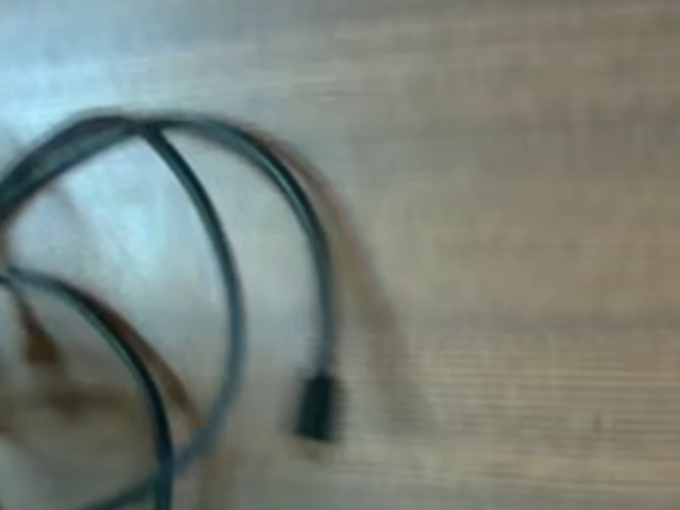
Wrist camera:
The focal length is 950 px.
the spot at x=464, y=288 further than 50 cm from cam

No.

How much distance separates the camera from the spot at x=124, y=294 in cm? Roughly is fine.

35

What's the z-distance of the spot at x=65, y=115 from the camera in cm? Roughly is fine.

36

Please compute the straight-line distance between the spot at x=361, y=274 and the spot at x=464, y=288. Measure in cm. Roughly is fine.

4

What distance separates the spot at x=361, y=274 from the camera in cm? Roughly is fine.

32

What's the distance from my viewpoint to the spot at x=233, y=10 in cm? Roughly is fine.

33

